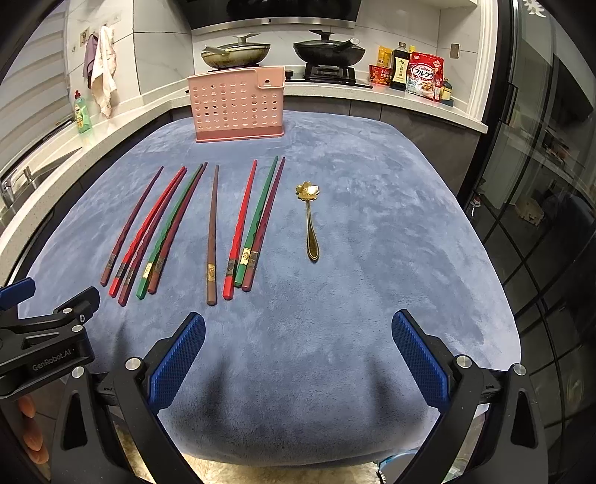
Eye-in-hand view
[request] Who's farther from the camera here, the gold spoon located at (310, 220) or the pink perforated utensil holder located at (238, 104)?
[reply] The pink perforated utensil holder.
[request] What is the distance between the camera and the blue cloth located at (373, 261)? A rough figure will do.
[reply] 8 in.
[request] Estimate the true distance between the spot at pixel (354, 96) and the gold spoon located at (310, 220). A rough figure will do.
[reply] 27 in.
